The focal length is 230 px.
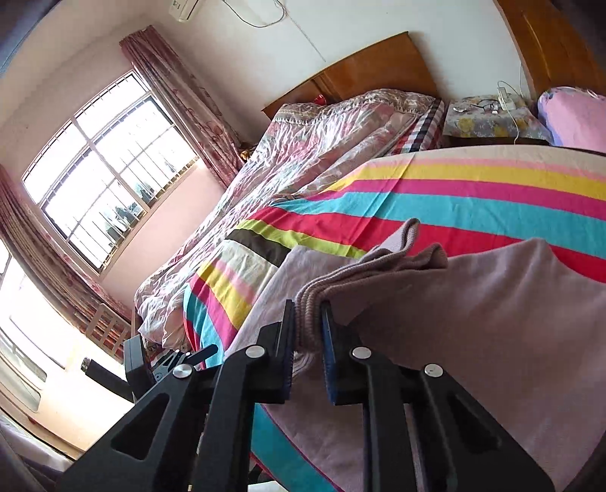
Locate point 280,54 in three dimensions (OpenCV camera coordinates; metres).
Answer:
(-0.198, -1.566, 1.375)

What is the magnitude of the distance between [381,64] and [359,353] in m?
1.611

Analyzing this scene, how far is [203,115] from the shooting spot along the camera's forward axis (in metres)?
1.888

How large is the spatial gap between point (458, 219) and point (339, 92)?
5.227 ft

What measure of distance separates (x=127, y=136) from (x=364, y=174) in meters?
2.536

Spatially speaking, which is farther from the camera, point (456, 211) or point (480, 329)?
point (456, 211)

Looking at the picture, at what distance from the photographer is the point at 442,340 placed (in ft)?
0.603

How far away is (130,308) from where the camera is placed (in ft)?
5.757

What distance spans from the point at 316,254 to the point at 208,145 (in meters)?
2.210

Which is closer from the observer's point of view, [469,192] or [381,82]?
[469,192]

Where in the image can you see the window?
(106, 182)

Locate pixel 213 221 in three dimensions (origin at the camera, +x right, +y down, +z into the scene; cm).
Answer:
(-62.5, -20.1, 150.4)

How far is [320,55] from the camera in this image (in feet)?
4.084

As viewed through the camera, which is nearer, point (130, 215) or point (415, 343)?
point (415, 343)

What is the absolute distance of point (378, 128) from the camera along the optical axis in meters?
1.021

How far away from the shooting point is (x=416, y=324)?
0.208 metres

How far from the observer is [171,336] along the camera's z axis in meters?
0.758

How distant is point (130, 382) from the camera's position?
0.171m
